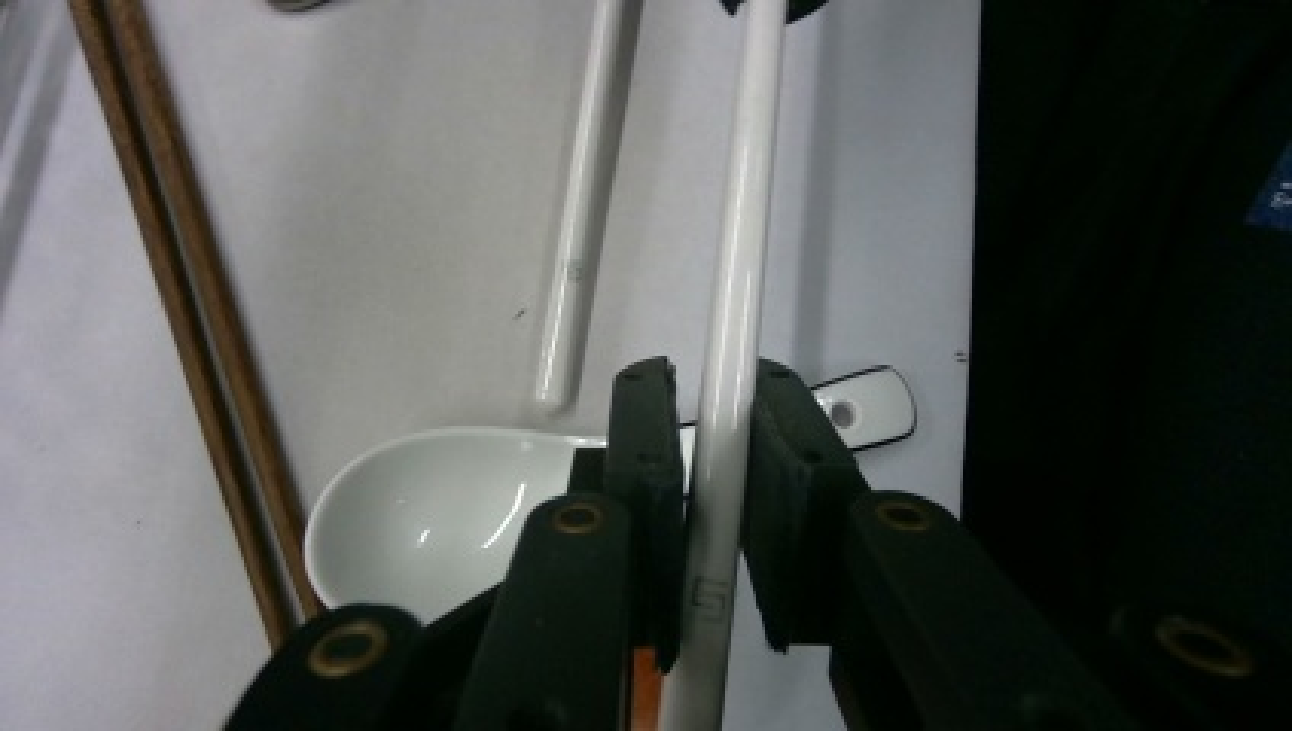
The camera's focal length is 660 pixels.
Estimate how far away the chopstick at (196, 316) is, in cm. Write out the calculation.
Real size ≈ 1.5 cm
Endpoints: (172, 324), (233, 305)
Apparent size = √((233 - 172)² + (324 - 305)²) = 64 px
Depth = focal length × real size / apparent size = 660 × 1.5 / 64 = 15.5 cm
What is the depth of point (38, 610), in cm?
15.4
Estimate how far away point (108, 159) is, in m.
0.174
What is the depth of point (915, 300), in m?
0.161
